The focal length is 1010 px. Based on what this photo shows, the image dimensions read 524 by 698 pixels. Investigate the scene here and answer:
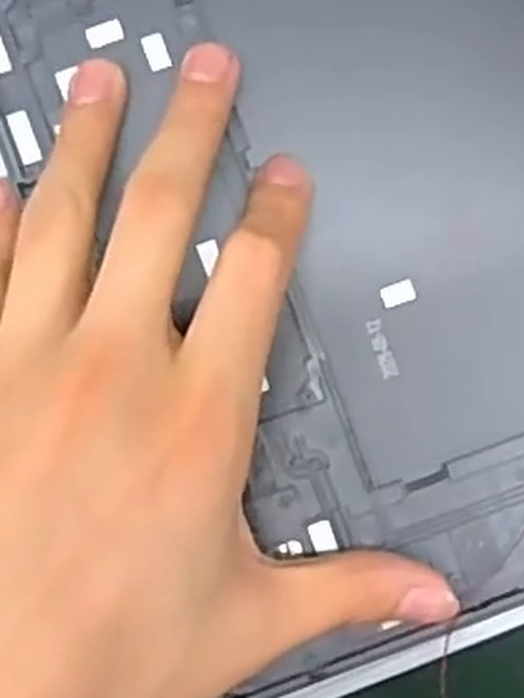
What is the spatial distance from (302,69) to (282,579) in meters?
0.140

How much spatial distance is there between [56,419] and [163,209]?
0.056 meters

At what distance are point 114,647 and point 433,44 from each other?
0.181m

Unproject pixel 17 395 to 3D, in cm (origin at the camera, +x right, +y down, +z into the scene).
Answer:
(-5.3, 1.0, 22.4)

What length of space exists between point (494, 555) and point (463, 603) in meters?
0.015

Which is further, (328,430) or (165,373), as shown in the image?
(328,430)

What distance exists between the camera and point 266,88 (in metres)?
0.283

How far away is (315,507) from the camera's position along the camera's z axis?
0.275 metres

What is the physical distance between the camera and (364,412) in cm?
27.7

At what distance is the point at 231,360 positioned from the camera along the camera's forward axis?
0.232 m

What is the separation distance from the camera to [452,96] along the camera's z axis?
0.925 ft

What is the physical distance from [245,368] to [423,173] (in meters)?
0.087

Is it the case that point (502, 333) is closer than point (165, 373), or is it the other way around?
point (165, 373)

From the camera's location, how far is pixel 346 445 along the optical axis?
276 mm

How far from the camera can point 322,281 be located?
27.9 centimetres

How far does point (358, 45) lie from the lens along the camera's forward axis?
0.284 meters

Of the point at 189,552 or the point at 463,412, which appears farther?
the point at 463,412

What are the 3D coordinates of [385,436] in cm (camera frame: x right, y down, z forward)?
(3.4, 2.4, 27.7)

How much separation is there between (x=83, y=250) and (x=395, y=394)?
9.3cm

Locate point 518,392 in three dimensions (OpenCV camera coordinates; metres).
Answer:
(0.071, 0.012, 0.276)

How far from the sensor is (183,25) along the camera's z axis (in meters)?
0.283
